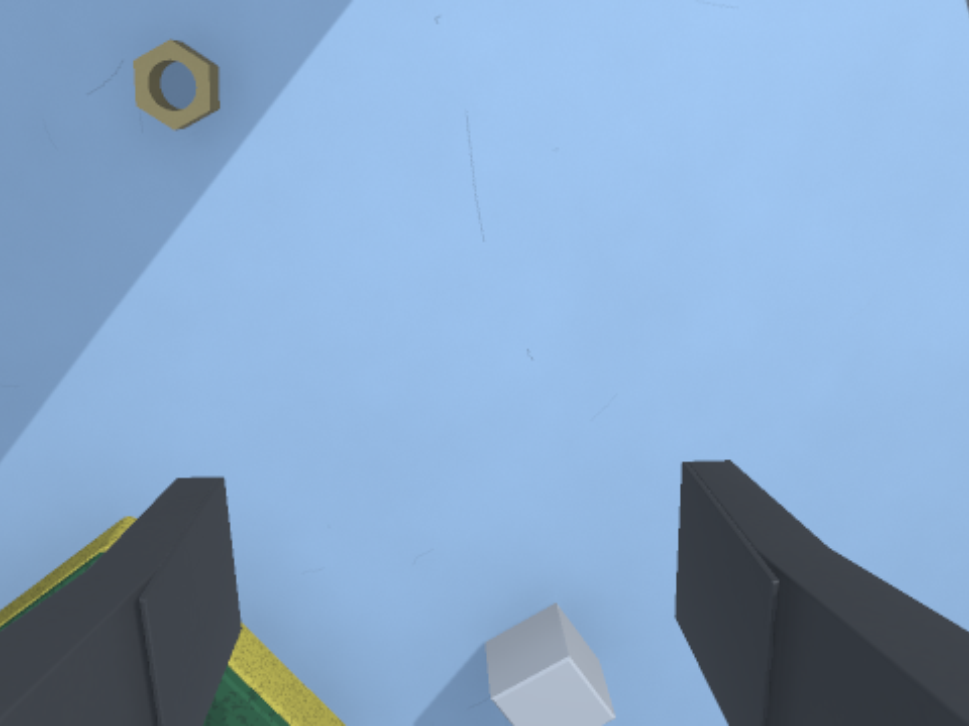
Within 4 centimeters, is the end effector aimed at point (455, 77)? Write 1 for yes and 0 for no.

0

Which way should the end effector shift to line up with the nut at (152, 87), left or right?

Left

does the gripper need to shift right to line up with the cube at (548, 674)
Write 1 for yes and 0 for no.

1

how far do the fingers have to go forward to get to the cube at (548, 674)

11.0 centimeters

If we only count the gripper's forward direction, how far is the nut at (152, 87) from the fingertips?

11.9 centimeters

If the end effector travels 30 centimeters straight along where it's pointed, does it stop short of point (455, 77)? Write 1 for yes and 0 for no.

0

